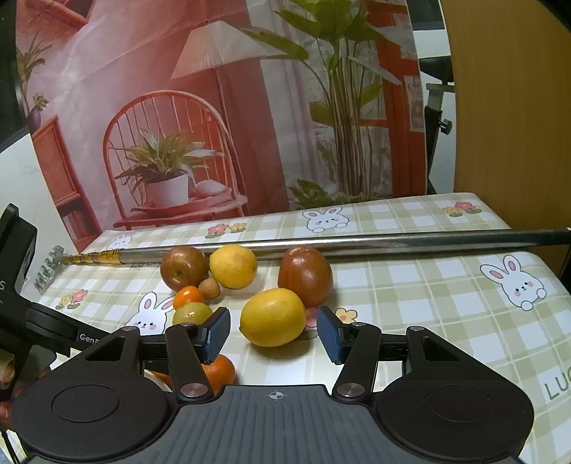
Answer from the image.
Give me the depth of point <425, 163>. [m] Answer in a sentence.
Point <425, 163> sits 0.728 m from the camera.
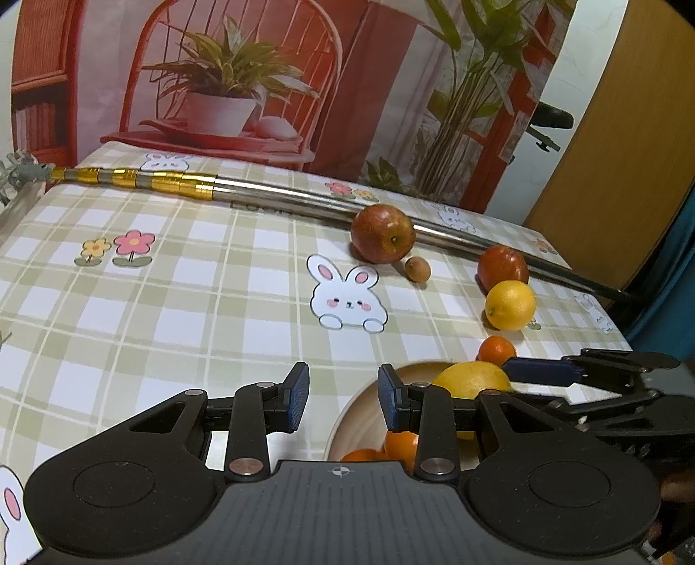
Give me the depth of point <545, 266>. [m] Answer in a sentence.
Point <545, 266> sits 0.483 m from the camera.
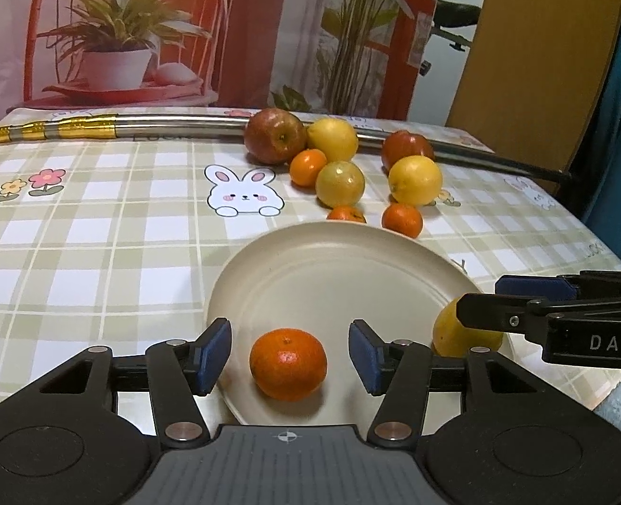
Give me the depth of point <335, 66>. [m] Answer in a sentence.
Point <335, 66> sits 0.830 m from the camera.
